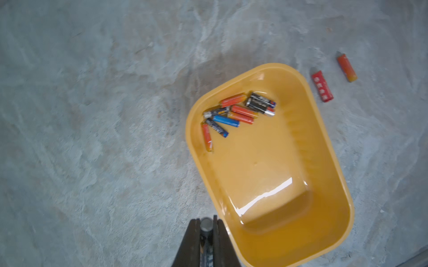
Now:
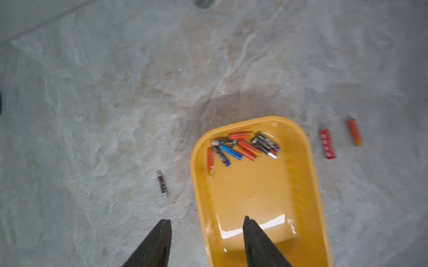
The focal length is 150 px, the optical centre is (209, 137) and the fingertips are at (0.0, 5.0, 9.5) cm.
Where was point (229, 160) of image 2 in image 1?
[226, 130]
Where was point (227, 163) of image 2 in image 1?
[225, 134]
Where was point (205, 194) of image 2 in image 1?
[209, 172]
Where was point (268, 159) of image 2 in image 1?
[267, 118]
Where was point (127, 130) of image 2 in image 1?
[107, 127]
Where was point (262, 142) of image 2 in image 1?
[256, 102]
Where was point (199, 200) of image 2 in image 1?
[206, 180]
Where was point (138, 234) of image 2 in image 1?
[148, 233]
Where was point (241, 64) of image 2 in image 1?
[217, 22]
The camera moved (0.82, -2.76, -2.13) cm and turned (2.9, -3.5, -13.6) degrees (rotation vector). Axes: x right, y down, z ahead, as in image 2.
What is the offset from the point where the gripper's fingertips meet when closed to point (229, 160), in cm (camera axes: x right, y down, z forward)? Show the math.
Same point in image 1: (226, 130)
Lens distortion: small, but non-square pixels can throw off triangulation
Depth by eye ≈ 26.4 cm
Right of the camera ≈ 3.6 cm
Down from the camera ≈ 3.7 cm
Offset = (right, down, depth) - fingertips = (3.6, 3.7, 26.4) - (0.0, 5.0, 9.5) = (3.6, -1.3, 16.9) cm
Between the fingers? no
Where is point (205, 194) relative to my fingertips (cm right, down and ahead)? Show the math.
Same point in image 1: (209, 172)
Lens distortion: small, but non-square pixels can throw off triangulation
Depth by eye ≈ 24.8 cm
Right of the camera ≈ -0.6 cm
Down from the camera ≈ 8.8 cm
Offset = (right, down, depth) - fingertips = (-0.6, 8.8, 24.8) - (0.0, 5.0, 9.5) = (-0.6, 3.8, 15.3) cm
Between the fingers? no
